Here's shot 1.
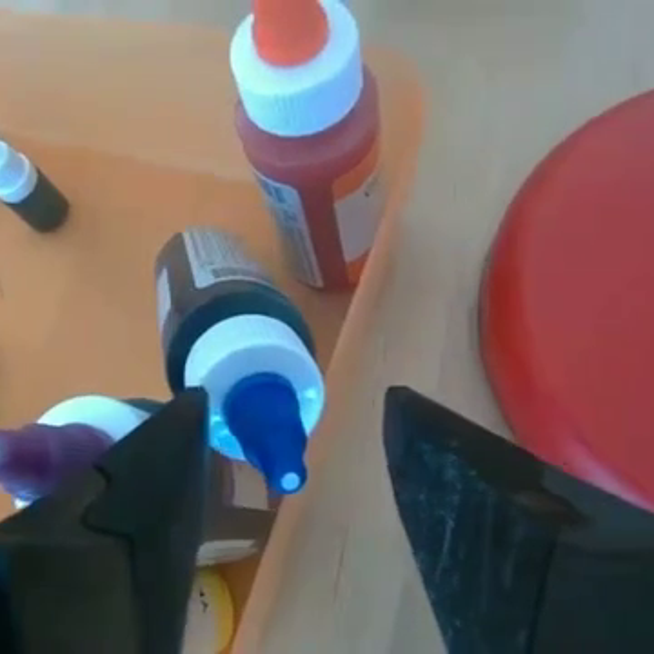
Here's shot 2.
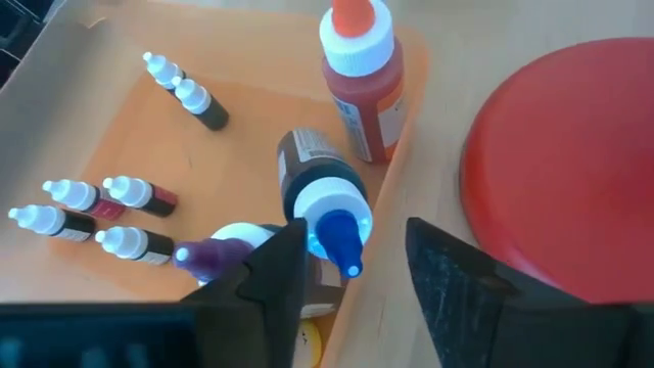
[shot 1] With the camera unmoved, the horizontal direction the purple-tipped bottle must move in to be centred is right.
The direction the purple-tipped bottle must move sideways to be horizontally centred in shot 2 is right.
